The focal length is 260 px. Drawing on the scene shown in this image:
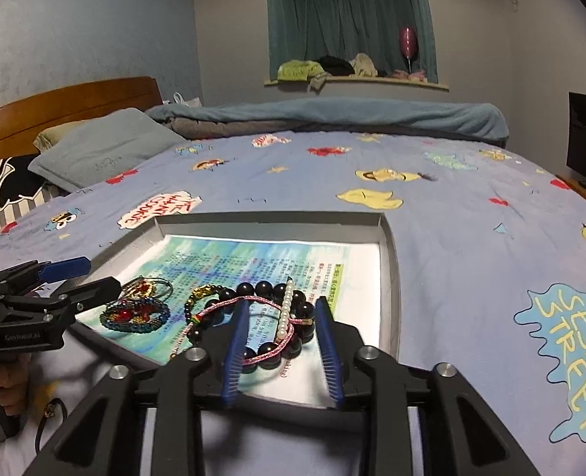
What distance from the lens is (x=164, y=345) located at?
16.2 cm

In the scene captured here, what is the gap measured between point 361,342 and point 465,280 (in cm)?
16.1

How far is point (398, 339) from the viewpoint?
0.357 feet

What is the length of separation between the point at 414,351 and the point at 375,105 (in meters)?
1.089

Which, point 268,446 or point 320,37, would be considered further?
point 320,37

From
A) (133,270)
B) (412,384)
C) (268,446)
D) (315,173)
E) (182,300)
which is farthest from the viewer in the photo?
(315,173)

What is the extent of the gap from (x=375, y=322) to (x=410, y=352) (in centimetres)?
3.4

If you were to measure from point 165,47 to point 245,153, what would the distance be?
5.710 feet

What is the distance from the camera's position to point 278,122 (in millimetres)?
1068

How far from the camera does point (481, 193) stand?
358 mm

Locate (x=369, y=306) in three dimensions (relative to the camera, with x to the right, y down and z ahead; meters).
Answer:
(0.056, 0.049, 0.178)

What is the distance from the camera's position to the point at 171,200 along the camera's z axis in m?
0.445

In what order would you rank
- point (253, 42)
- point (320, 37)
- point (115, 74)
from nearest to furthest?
point (115, 74), point (253, 42), point (320, 37)

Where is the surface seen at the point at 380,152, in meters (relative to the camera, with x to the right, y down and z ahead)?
(0.241, -0.234, 0.652)

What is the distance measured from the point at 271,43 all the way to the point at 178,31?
2.806ft

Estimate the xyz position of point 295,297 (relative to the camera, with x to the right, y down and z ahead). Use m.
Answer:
(0.002, 0.042, 0.181)

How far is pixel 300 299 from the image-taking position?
18.1cm

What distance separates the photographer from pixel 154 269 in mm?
258

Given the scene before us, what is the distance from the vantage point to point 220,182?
525 mm

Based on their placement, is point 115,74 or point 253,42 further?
point 253,42

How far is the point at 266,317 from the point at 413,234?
18.2 cm

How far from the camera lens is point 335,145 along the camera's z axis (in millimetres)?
774

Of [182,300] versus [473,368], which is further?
[182,300]
